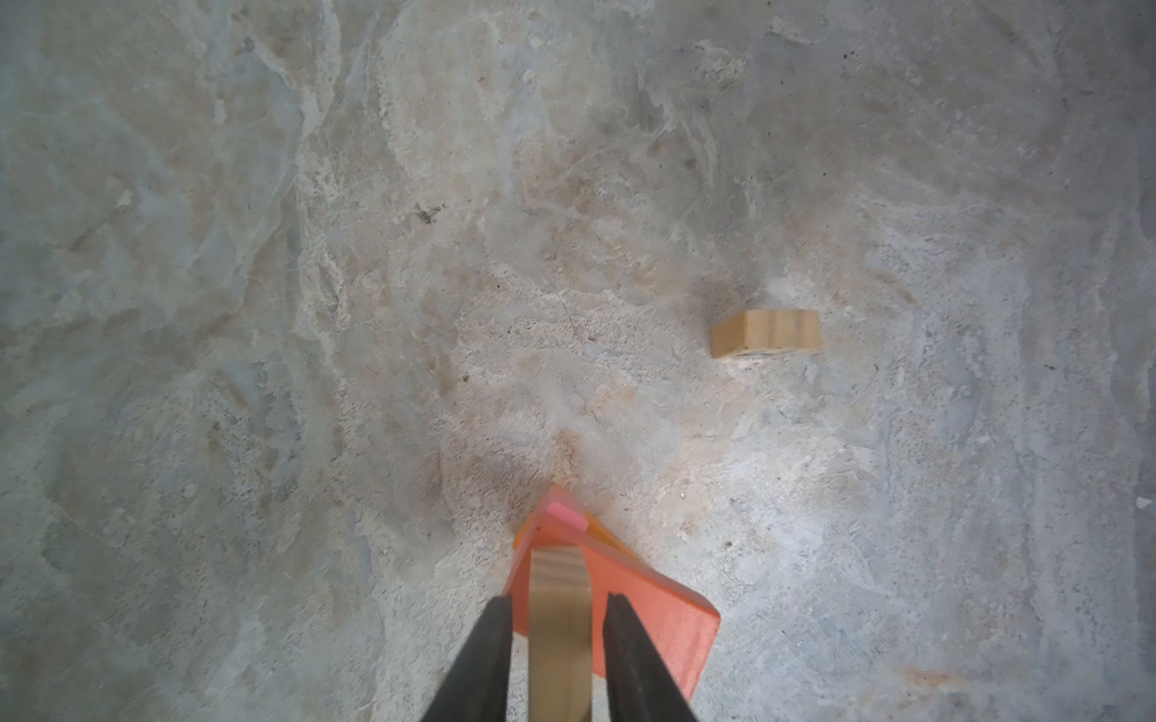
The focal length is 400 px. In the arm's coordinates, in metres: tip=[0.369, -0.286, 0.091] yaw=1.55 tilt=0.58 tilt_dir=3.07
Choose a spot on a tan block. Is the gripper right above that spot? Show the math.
Tan block: at (560, 624)
Going straight down, the gripper lands at: (555, 618)
Gap right in the picture: about 0.001 m
Gap up in the picture: about 0.002 m
Picture right, in the arm's axes = (cos(yaw), sin(yaw)) = (cos(1.55), sin(1.55)) = (0.021, 1.000)
Picture up, in the arm's axes = (-sin(yaw), cos(yaw)) = (-1.000, 0.021)
Move = gap right * picture right + gap up * picture up = 0.001 * (0.021, 1.000) + 0.002 * (-1.000, 0.021) = (-0.002, 0.001) m
Target = tip + move = (0.369, -0.286) + (-0.002, 0.001) = (0.367, -0.285) m
Length of the move = sqrt((-0.002)^2 + 0.001^2) = 0.002 m
Lined up (within 0.02 m)? 0.002 < 0.02, so yes
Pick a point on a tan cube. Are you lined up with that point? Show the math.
Tan cube: at (766, 334)
Going straight down, the gripper lands at: (555, 618)
Gap right in the picture: about 0.083 m
Gap up in the picture: about 0.075 m
Picture right, in the arm's axes = (cos(yaw), sin(yaw)) = (cos(1.55), sin(1.55)) = (0.021, 1.000)
Picture up, in the arm's axes = (-sin(yaw), cos(yaw)) = (-1.000, 0.021)
Move = gap right * picture right + gap up * picture up = 0.083 * (0.021, 1.000) + 0.075 * (-1.000, 0.021) = (-0.073, 0.085) m
Target = tip + move = (0.369, -0.286) + (-0.073, 0.085) = (0.296, -0.201) m
Length of the move = sqrt((-0.073)^2 + 0.085^2) = 0.112 m
Lined up (within 0.02 m)? 0.112 >= 0.02, so no
